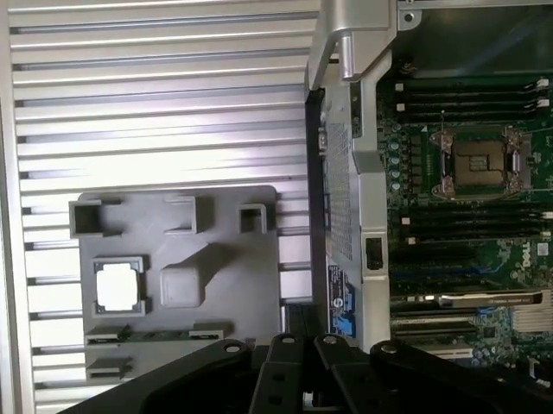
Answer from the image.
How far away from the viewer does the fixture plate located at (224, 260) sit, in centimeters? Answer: 37.0
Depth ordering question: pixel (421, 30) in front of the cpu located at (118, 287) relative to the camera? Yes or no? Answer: Yes
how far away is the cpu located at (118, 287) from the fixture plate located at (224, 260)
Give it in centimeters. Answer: 11.2
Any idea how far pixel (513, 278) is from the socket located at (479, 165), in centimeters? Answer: 12.8
